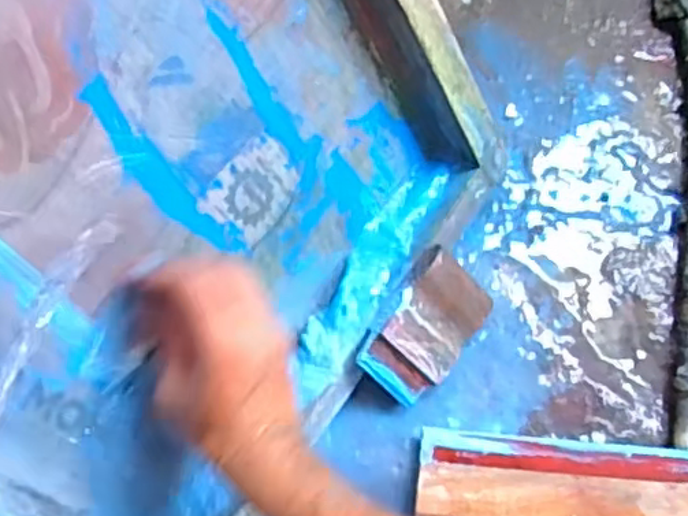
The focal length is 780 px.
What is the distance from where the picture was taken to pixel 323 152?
55.5 cm

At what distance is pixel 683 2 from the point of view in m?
0.719

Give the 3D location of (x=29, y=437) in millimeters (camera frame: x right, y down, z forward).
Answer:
(-181, 105, 458)

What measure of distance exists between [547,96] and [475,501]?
14.71 inches

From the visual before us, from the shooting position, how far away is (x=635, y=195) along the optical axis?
667 millimetres

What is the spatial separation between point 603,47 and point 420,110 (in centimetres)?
24.8

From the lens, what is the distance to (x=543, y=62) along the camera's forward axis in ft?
2.375

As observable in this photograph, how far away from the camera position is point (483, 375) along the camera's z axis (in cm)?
59.4

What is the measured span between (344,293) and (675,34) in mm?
410

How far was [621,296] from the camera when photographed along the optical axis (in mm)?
626

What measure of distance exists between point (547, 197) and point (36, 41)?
42.1 cm

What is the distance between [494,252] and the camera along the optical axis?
2.115ft

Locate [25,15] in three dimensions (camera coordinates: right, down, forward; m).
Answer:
(-0.153, -0.116, 0.399)

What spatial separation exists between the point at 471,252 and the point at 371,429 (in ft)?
0.554

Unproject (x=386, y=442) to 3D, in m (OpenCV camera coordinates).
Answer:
(0.034, 0.141, 0.583)

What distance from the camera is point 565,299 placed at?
0.629 m

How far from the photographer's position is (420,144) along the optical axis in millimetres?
620
